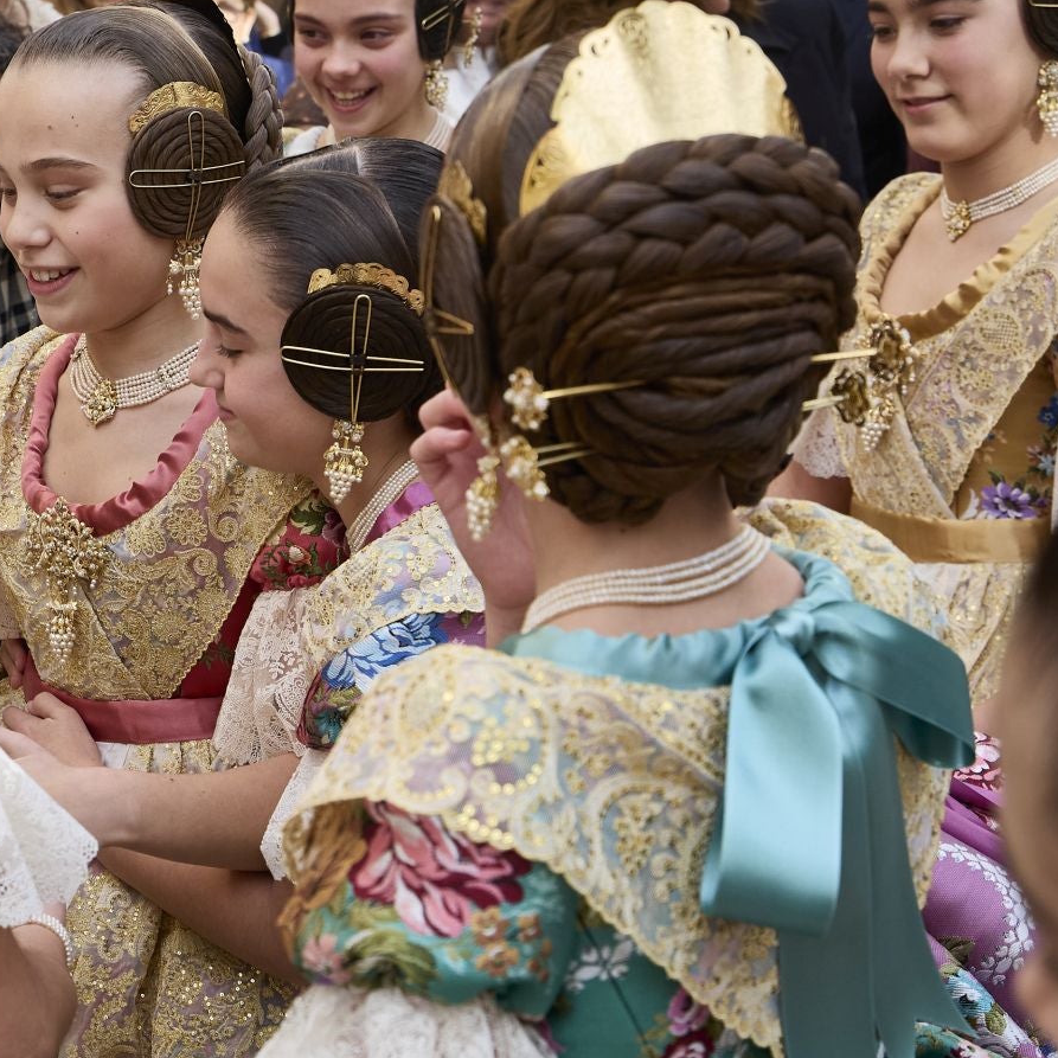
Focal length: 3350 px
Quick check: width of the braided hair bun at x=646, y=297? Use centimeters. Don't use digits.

twenty centimetres

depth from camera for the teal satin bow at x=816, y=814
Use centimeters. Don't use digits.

one hundred seventy-two centimetres

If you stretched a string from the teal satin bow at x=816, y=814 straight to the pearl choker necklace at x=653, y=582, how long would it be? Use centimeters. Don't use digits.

seventeen centimetres

